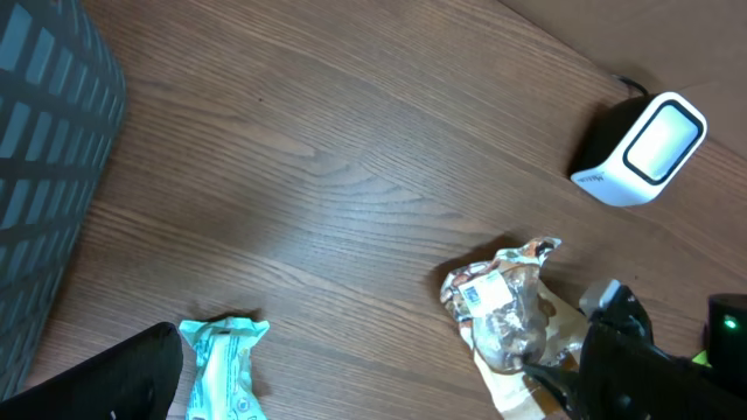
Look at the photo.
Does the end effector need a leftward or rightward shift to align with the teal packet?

left

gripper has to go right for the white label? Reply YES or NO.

YES

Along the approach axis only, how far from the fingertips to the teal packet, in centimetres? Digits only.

18.3

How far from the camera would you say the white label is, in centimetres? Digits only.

42.4

